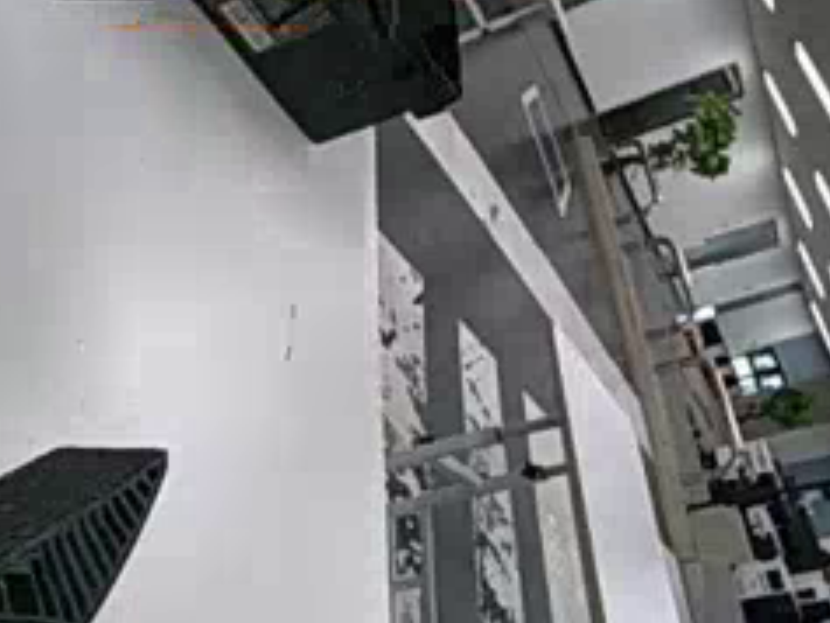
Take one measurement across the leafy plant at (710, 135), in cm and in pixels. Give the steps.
True size ≈ 98.4 cm
Edge pixels: (677, 171), (734, 109)
Apparent size = sqrt((734 - 677)^2 + (171 - 109)^2) = 84 px
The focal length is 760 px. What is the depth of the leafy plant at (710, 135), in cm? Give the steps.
Depth = focal length * true size / apparent size = 760 * 98.4 / 84 = 890.3 cm
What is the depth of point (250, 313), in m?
0.533
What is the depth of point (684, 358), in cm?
767.0
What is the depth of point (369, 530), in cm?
57.7
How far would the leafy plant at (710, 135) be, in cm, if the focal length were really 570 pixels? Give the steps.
Depth = focal length * true size / apparent size = 570 * 98.4 / 84 = 667.7 cm
